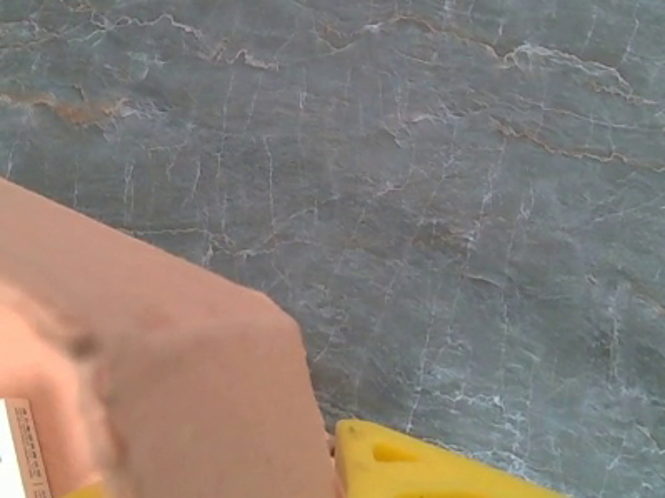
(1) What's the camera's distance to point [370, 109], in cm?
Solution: 21.9
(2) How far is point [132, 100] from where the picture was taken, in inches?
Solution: 9.0
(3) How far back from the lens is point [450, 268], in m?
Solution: 0.204
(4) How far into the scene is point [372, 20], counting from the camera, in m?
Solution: 0.226
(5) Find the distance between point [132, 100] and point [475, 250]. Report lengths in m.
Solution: 0.130
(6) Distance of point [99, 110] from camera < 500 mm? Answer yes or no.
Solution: Yes
